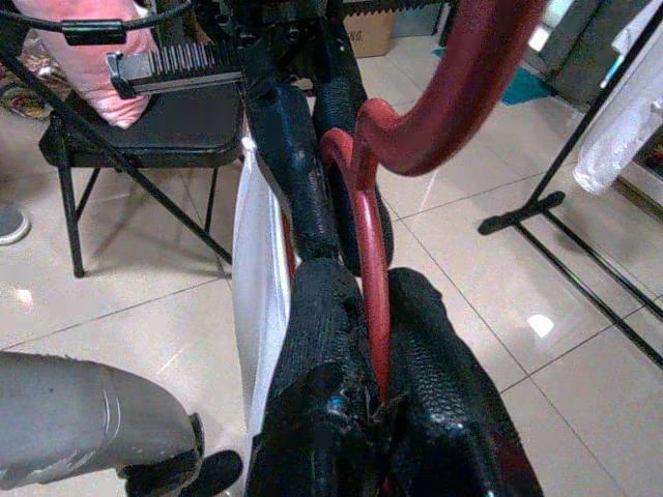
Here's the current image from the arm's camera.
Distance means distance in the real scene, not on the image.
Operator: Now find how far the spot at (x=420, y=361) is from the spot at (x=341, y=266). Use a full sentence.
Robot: The direct distance between the spot at (x=341, y=266) and the spot at (x=420, y=361) works out to 1 inch.
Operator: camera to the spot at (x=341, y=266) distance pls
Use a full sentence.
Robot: The spot at (x=341, y=266) is at a depth of 3 inches.
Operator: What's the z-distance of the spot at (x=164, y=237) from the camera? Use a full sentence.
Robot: The z-distance from the camera to the spot at (x=164, y=237) is 41 inches.
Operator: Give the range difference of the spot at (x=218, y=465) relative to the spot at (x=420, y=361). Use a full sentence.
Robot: The depth gap between the spot at (x=420, y=361) and the farther spot at (x=218, y=465) is 27 inches.
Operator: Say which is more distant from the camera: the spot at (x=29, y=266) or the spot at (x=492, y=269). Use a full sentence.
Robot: Checking the spot at (x=29, y=266) against the spot at (x=492, y=269), the farther from the camera turns out to be the spot at (x=492, y=269).
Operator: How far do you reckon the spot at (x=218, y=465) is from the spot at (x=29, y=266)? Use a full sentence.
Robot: The real-world distance between the spot at (x=218, y=465) and the spot at (x=29, y=266) is approximately 25 inches.
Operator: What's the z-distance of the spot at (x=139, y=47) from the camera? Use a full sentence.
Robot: Measured from the camera, the spot at (x=139, y=47) is 31 inches away.
